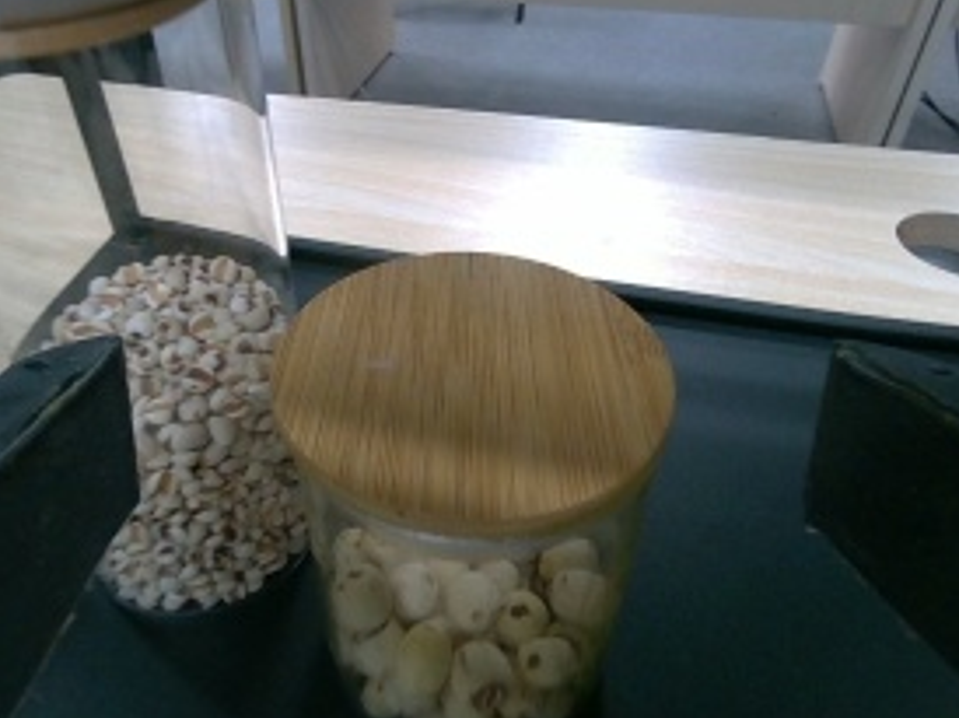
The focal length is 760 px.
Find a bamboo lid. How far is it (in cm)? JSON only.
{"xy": [474, 380], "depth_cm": 14.6}
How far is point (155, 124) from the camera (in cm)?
13.9
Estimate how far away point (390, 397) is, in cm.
14.3
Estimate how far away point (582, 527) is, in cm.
12.7
